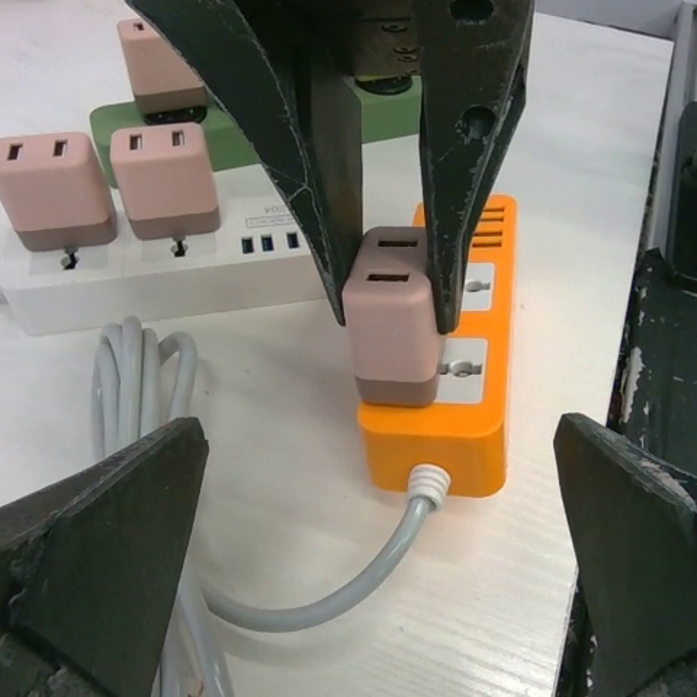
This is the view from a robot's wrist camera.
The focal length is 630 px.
(1) I need the approach-axis distance from the fingertips to the orange socket strip. Answer in inches. Just the number.
Solution: 0.9
(2) How far past the fingertips, in the pointing direction, is the plug seen at <42, 167>? Answer in inches. Just the number.
Solution: 5.7
